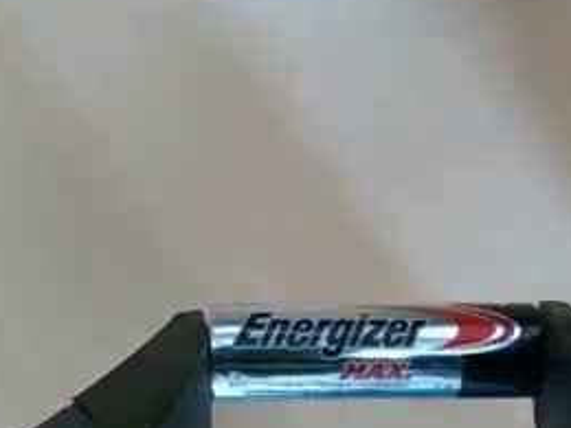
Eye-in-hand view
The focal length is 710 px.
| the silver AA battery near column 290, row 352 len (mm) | 39 |
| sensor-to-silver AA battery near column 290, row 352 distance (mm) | 97 |
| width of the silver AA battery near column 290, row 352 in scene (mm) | 12 |
